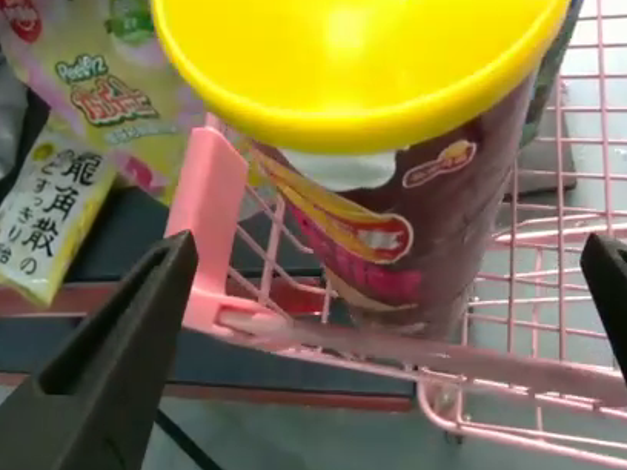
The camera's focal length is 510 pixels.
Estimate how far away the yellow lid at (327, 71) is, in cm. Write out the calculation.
Physical size ≈ 5.2 cm
Opposite edges: (180, 71), (530, 71)
Apparent size = 530 − 180 = 350 px
Depth = focal length × physical size ÷ apparent size = 510 × 5.2 ÷ 350 = 7.6 cm
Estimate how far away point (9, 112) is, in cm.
56.9
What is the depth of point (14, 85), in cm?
57.9
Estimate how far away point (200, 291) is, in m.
0.173
